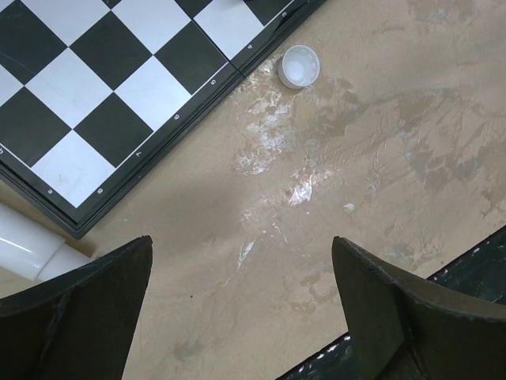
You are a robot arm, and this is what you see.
Should the gripper head left in the camera's view if it wants to get sideways closer to the long white tube? yes
Which side edge of the frame is the long white tube closest to: right or left? left
If the robot grabbed at the view's centre and missed the chessboard at (x=107, y=81), which way should the next attempt move, left or right? left
If something struck the chessboard at (x=107, y=81) on its left as seen in the photo, would the chessboard at (x=107, y=81) move toward the edge or the middle of the frame? the middle
